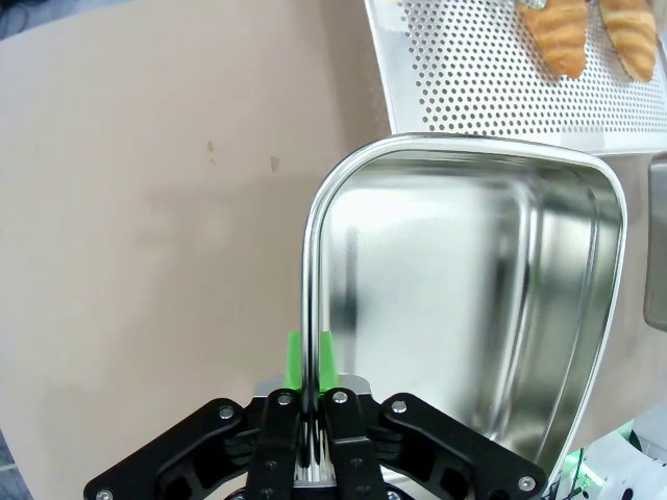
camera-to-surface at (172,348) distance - 12.6 in.
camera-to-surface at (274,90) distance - 12.5 in.
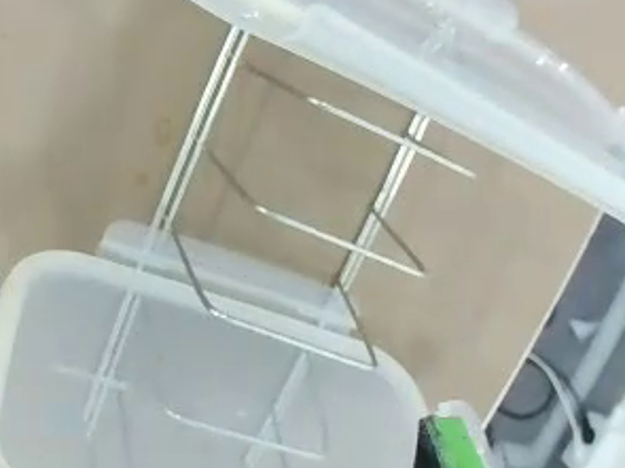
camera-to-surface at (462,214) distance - 14.5 in.
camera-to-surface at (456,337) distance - 15.4 in.
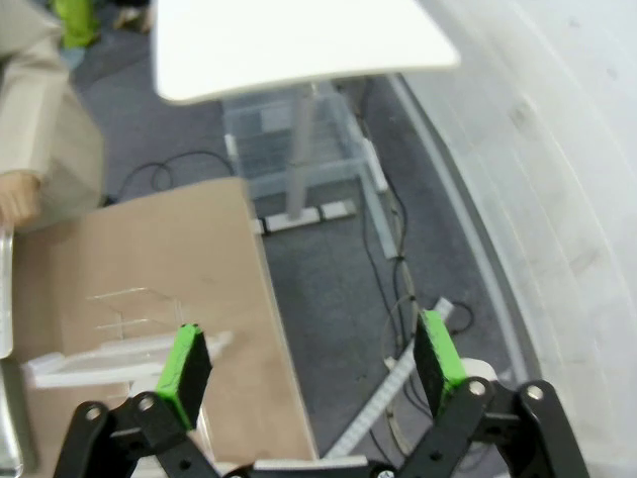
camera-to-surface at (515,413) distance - 3.3 in.
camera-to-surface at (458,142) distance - 60.7 in.
